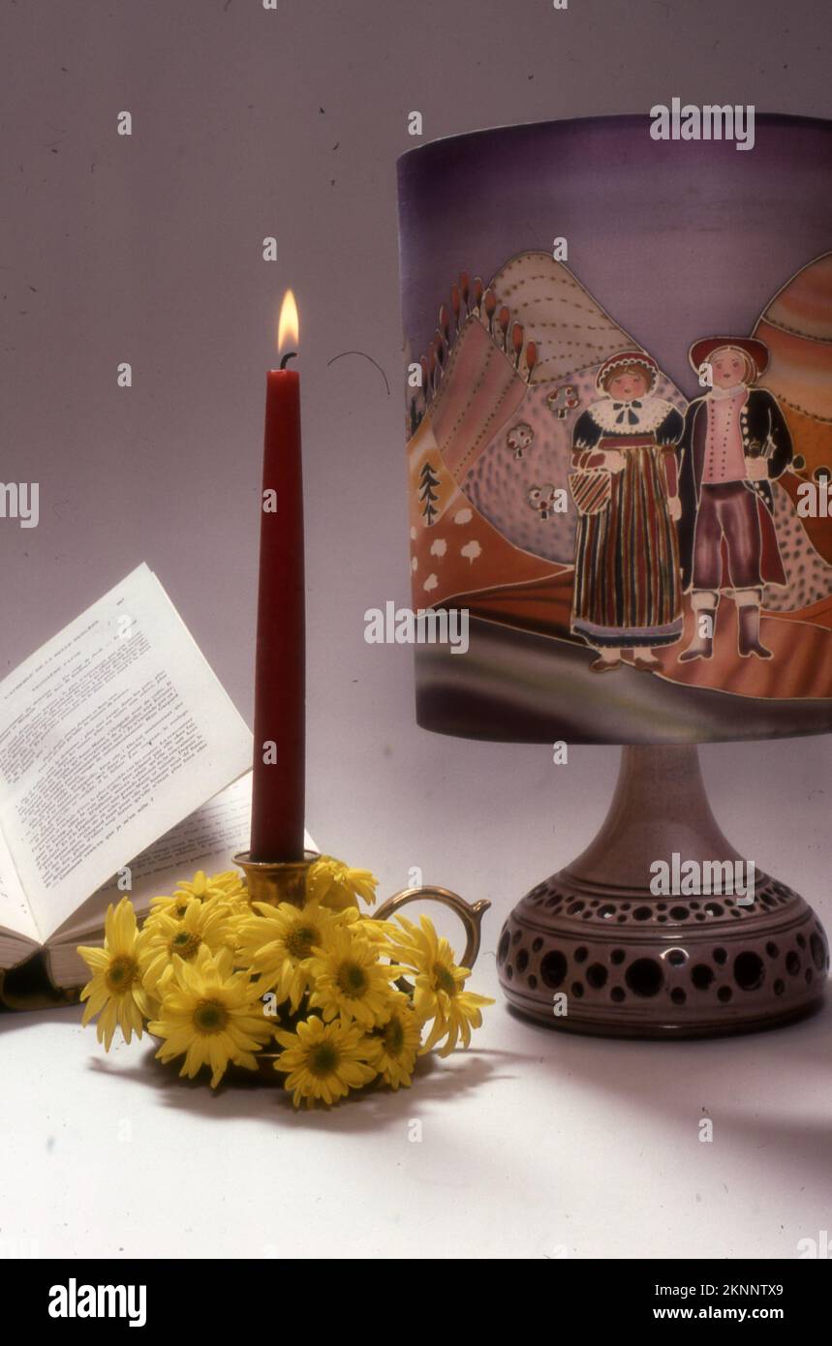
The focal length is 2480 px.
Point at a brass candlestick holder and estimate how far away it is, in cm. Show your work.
Position in the image: (293, 891)
Endpoints: (251, 900), (479, 918)
Size in the image = √((479 - 251)² + (918 - 900)²) = 229 px
Physical size ≈ 10.3 cm
Distance = focal length × physical size / size in the image = 2480 × 10.3 / 229 = 111.5 cm
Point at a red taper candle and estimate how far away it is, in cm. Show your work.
Position in the image: (279, 622)
Endpoints: (275, 860), (287, 295)
Size in the image = √((287 - 275)² + (860 - 295)²) = 565 px
Physical size ≈ 24.9 cm
Distance = focal length × physical size / size in the image = 2480 × 24.9 / 565 = 109.3 cm
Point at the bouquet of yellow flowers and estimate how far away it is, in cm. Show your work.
Position in the image: (280, 986)
Endpoints: (86, 962), (490, 1001)
Size in the image = √((490 - 86)² + (1001 - 962)²) = 406 px
Physical size ≈ 18.0 cm
Distance = focal length × physical size / size in the image = 2480 × 18.0 / 406 = 110.0 cm
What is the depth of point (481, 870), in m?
1.525
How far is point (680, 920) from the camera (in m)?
1.178
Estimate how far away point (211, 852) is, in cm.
130.3
